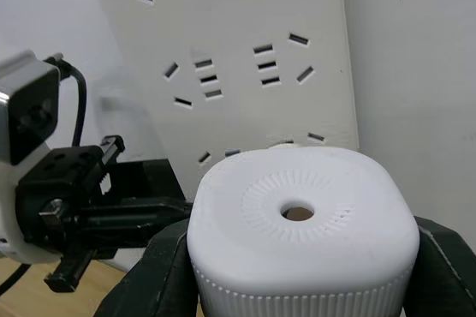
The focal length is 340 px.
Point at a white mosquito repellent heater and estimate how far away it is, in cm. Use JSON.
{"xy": [303, 234], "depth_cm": 7.5}
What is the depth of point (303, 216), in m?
0.087
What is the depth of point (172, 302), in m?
0.067
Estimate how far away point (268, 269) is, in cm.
6.8
